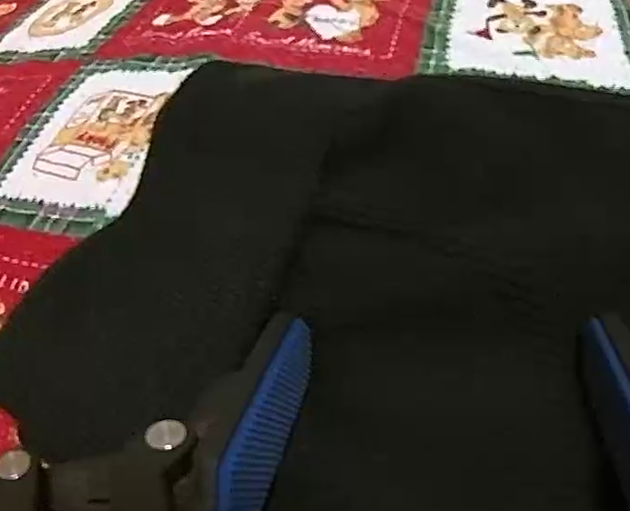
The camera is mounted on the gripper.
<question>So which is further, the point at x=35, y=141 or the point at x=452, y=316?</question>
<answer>the point at x=35, y=141</answer>
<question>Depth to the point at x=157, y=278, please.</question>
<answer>about 0.127 m</answer>
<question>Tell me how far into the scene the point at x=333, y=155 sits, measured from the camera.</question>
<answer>about 0.137 m</answer>
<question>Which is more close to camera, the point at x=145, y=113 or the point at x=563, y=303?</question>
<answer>the point at x=563, y=303</answer>
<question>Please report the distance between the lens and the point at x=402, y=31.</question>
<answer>about 0.212 m</answer>
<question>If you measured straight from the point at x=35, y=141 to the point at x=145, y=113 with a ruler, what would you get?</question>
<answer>about 0.051 m</answer>
